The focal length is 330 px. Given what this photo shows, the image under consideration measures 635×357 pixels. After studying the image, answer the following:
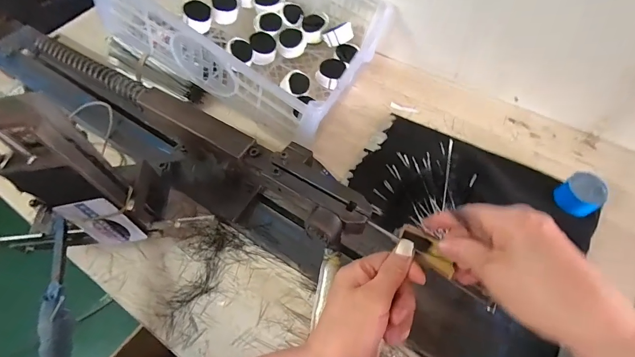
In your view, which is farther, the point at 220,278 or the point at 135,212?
the point at 220,278

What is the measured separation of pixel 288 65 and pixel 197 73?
0.160 m

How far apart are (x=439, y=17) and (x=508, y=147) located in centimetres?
24.0

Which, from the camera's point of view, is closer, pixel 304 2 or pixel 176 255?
pixel 176 255

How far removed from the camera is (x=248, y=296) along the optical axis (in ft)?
1.418

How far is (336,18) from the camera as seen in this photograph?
59.4 cm

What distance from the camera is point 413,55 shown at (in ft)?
1.986

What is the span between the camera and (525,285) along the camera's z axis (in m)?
0.220

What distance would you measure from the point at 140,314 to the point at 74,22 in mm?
637

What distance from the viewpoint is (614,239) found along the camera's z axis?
17.61 inches

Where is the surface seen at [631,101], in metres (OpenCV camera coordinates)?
(0.449, -0.110, 0.479)

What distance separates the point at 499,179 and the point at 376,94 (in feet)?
0.797

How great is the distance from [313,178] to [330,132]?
23.7cm

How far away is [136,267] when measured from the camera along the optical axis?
17.83 inches

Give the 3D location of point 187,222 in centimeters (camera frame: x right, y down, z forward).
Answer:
(-16.0, 5.4, 40.5)

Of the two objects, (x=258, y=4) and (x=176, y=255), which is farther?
(x=258, y=4)

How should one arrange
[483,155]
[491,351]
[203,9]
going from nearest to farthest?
[491,351] → [483,155] → [203,9]

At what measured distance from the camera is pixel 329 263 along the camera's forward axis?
307 millimetres

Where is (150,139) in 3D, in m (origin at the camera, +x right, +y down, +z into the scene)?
(-0.260, -0.061, 0.515)

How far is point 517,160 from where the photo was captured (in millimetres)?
511

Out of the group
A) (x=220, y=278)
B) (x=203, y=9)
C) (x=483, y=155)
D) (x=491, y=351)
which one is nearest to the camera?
(x=491, y=351)

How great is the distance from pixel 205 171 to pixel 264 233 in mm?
127

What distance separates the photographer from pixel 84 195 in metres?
0.341
